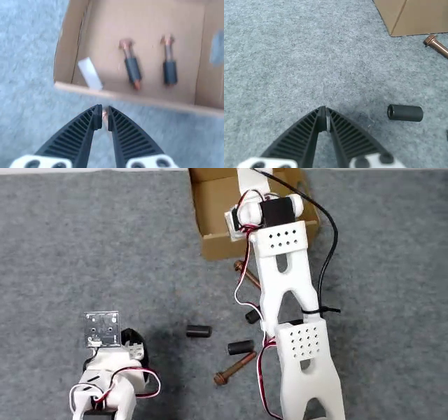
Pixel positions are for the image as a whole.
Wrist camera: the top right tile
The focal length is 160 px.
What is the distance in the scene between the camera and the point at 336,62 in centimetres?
22.6

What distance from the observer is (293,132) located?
9.4 centimetres

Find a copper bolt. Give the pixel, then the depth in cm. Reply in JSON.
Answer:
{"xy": [436, 45], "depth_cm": 23.9}

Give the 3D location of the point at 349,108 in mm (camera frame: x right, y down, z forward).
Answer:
(17, 31, 192)

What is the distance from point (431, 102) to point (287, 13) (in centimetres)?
26.2

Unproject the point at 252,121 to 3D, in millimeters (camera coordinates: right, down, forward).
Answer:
(-94, 42, 180)

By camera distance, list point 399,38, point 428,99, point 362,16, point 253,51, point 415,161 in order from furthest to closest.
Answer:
point 362,16
point 399,38
point 253,51
point 428,99
point 415,161

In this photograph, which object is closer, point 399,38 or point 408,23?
point 408,23

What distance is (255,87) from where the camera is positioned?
0.200m

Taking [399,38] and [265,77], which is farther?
[399,38]

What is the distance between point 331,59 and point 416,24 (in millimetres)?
142

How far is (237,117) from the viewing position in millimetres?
181

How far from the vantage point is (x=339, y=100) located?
0.647ft

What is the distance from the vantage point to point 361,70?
22.1cm

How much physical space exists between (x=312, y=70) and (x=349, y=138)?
0.461ft

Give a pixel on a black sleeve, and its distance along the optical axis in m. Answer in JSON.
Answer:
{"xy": [405, 113], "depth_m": 0.176}

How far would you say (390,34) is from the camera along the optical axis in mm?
258

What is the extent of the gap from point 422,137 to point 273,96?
0.181 m

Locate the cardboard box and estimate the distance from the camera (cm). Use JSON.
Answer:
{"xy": [409, 15], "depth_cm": 22.6}

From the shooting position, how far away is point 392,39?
256 millimetres
